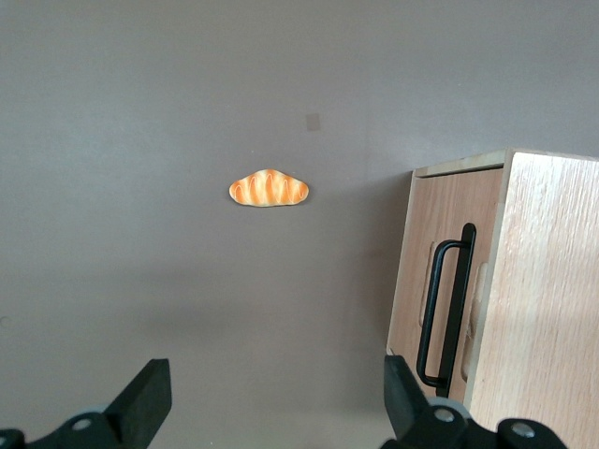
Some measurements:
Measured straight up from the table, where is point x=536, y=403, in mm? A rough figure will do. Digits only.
326
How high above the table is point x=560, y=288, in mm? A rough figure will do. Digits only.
327
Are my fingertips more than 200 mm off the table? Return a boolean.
true
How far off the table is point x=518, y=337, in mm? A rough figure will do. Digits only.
326
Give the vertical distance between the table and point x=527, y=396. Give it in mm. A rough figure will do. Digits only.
326
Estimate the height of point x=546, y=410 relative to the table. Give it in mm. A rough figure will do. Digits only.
326
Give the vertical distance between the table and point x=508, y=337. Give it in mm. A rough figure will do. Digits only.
326
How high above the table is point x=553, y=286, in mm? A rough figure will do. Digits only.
327
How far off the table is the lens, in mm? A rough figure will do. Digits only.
653
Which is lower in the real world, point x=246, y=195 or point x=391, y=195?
point x=391, y=195
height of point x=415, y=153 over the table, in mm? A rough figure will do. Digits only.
0
